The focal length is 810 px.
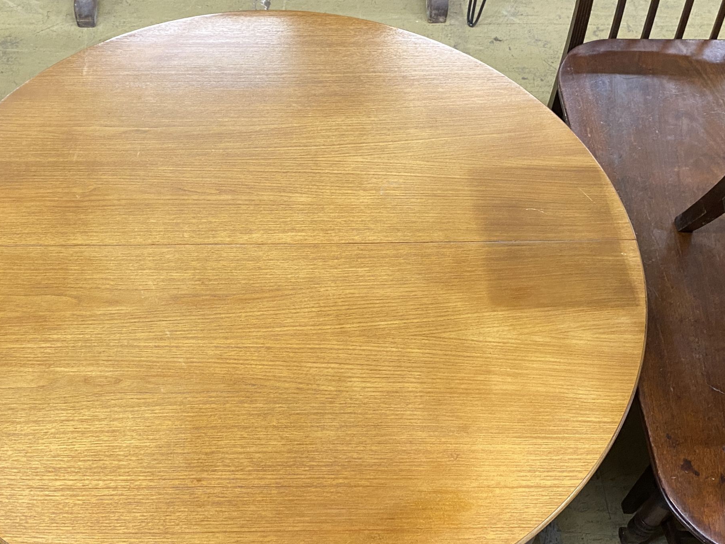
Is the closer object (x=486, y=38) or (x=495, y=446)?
(x=495, y=446)

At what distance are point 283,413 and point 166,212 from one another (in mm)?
452

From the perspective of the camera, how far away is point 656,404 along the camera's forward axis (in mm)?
1498

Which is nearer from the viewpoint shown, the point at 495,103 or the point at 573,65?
the point at 495,103

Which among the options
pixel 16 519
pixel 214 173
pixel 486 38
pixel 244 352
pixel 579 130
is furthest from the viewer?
pixel 486 38

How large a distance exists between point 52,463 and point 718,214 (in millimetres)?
1330

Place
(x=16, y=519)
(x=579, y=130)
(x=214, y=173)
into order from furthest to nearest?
1. (x=579, y=130)
2. (x=214, y=173)
3. (x=16, y=519)

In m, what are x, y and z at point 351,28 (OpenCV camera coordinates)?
(-0.02, -0.53, 1.77)

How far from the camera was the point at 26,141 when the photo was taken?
1496 millimetres

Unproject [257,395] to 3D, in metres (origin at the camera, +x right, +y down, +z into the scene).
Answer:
(-0.16, 0.18, 1.20)

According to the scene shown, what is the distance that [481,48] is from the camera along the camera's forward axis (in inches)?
117

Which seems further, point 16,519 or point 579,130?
point 579,130

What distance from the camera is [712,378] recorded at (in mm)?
1540

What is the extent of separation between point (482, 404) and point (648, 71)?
116cm

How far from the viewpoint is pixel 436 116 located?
1.61 m

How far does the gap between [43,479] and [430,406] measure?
56 centimetres

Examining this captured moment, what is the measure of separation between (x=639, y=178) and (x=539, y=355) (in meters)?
0.73

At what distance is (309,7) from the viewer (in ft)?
9.99

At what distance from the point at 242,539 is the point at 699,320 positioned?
39.8 inches

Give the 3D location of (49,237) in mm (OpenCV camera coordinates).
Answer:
(-539, -59, 1360)

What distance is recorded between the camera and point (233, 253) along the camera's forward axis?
137cm

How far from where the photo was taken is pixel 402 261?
4.53ft

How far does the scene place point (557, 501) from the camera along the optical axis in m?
1.14
